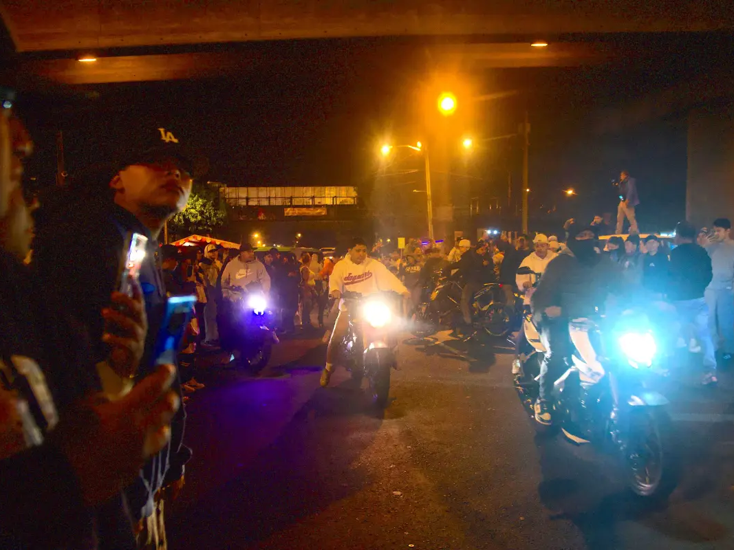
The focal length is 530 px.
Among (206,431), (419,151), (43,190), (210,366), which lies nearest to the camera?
(43,190)

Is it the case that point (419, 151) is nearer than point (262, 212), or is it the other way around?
point (419, 151)

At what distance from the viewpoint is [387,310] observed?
7.17m

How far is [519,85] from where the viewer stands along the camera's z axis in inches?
736

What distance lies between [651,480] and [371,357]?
3.55 metres

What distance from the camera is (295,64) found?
15522 millimetres

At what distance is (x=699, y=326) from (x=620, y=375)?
4195 millimetres

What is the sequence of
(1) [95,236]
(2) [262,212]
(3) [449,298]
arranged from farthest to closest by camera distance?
(2) [262,212]
(3) [449,298]
(1) [95,236]

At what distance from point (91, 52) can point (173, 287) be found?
7841 millimetres

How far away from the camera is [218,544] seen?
142 inches

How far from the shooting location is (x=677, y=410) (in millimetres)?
6199

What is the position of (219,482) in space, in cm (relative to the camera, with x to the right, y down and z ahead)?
(-129, 181, 463)

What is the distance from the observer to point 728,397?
6.64 metres

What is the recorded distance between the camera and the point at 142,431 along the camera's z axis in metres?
1.15

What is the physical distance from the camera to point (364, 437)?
569 centimetres

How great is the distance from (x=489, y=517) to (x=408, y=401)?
318 cm

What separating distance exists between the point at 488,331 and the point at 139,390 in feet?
35.2

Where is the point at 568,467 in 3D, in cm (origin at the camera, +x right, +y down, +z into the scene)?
(181, 172, 474)

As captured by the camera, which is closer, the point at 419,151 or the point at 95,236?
the point at 95,236

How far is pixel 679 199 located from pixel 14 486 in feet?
123

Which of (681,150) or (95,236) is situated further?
(681,150)

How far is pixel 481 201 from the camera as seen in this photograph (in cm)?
4906

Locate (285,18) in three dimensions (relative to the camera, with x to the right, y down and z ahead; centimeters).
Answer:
(-184, -580, 1202)
